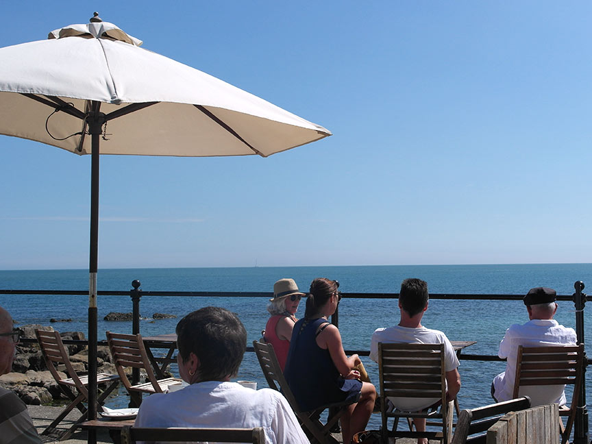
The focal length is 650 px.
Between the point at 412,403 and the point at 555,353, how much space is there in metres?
0.96

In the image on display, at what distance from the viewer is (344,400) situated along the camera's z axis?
413 centimetres

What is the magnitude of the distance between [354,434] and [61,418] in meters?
2.60

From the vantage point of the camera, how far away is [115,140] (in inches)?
188

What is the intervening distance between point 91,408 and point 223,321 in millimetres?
1957

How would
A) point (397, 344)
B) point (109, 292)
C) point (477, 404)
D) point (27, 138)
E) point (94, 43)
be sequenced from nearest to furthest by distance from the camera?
point (94, 43) → point (397, 344) → point (27, 138) → point (109, 292) → point (477, 404)

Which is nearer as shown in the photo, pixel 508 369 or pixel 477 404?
pixel 508 369

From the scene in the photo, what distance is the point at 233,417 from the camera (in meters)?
2.07

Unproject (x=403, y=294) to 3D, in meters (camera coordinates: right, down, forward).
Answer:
(0.68, 0.46, 4.11)

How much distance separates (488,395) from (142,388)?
9.01 m

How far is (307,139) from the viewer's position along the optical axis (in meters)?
4.15

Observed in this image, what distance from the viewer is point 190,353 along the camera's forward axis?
6.99ft

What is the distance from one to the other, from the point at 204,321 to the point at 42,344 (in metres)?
4.20

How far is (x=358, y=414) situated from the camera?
430 cm

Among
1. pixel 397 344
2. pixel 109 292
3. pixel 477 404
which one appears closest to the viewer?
pixel 397 344

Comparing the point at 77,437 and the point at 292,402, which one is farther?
the point at 77,437

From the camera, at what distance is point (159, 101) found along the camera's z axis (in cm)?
270

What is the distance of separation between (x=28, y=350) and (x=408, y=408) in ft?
64.1

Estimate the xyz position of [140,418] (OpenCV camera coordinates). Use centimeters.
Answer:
(-50, 64, 212)

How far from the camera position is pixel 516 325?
4360mm

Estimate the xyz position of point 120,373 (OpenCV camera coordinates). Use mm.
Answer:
(-1436, 1245, 5351)

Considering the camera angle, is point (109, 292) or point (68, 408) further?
point (109, 292)

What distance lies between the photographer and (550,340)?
4259mm
